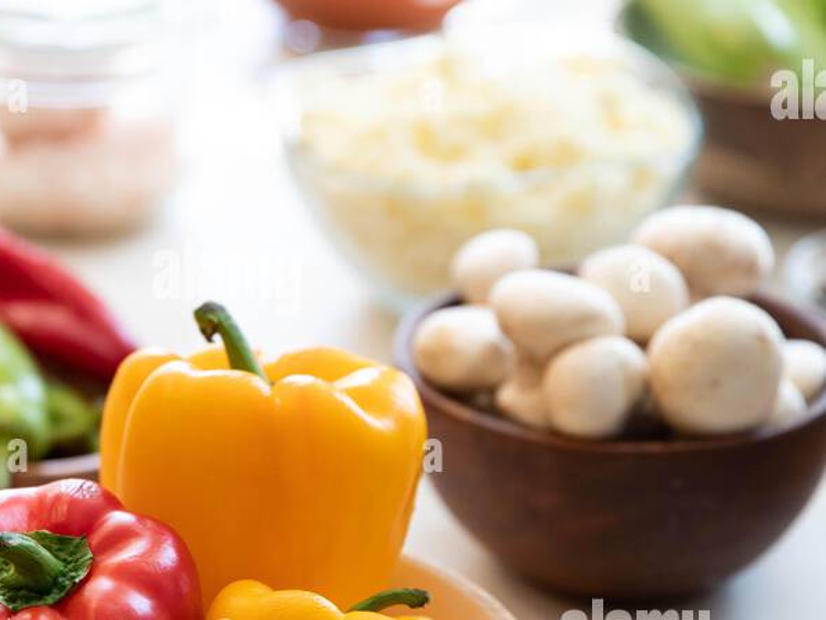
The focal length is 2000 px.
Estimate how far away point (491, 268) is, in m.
0.992
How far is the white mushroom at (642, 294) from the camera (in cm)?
93.6
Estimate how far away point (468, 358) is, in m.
0.951
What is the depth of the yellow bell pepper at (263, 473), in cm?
76.3
